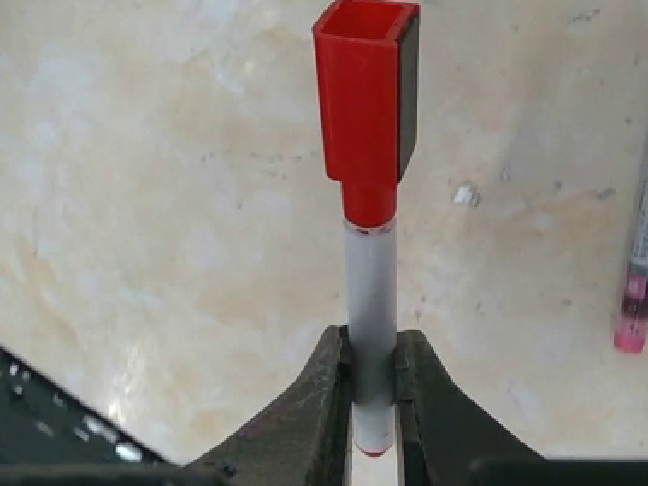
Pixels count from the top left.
What's the range from the camera to the pen at pixel 371,281 (centimetres)? Round it.
12

How much extra depth does the spot at 356,351 have over the red cap at pixel 365,89 (centimetres)? Round it.
4

Is the spot at 542,408 less than 10 cm away from where the picture was taken? Answer yes or no.
No

Where along the depth axis is the spot at 77,435, counting from the camera (centimetres)? Round it.
30

Determine whether the table at pixel 110,89 is positioned at a distance of less than 20 cm from the camera. Answer yes or no.
No

